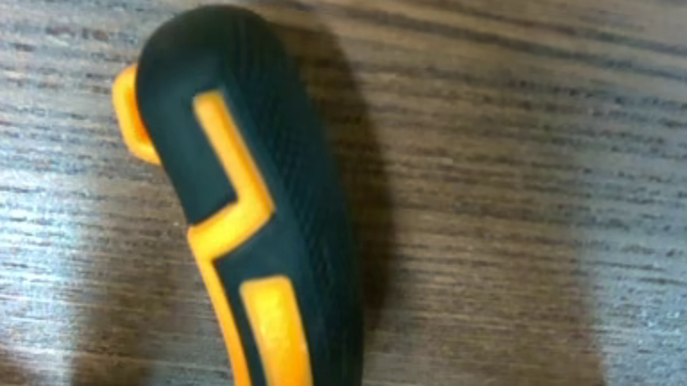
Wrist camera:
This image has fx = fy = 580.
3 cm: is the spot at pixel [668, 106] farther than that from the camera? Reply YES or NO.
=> YES
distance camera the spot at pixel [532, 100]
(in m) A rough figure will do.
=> I'd estimate 0.07 m.
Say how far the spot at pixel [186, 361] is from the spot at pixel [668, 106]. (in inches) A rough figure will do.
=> I'd say 3 in.
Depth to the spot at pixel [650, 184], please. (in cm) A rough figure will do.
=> The spot at pixel [650, 184] sits about 8 cm away.
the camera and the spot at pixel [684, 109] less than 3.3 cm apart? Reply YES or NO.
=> NO
